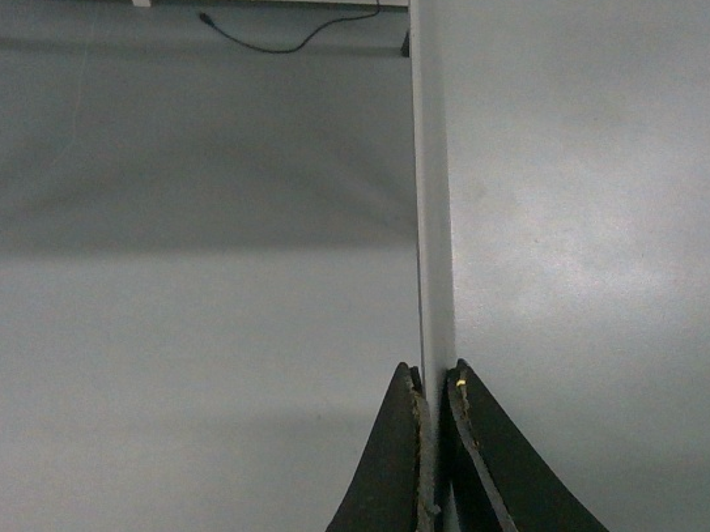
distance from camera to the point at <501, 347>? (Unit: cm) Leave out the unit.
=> 10.9
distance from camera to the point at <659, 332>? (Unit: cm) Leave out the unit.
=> 10.9
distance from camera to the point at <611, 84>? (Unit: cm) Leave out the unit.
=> 12.6
